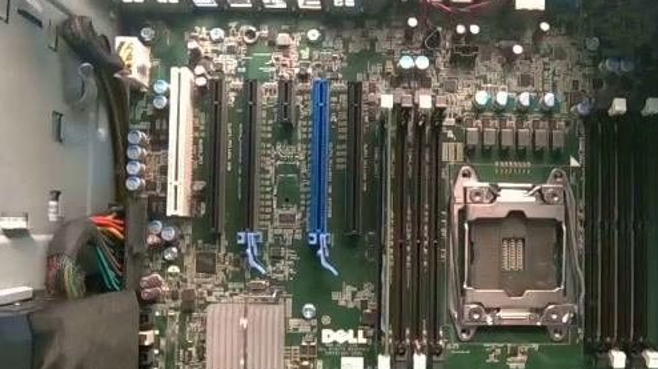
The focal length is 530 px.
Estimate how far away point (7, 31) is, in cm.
21.8
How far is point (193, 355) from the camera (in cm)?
31.3
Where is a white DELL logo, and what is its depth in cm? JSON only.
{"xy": [344, 336], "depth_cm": 31.5}
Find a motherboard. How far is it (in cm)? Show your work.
Pixel: (368, 187)
Edges: (149, 245), (604, 238)
Span in the image = √((604 − 149)² + (245 − 238)²) = 455 px
True span ≈ 27.3 cm
Distance from the camera = focal length × true span / span in the image = 530 × 27.3 / 455 = 31.8 cm
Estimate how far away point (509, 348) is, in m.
0.317
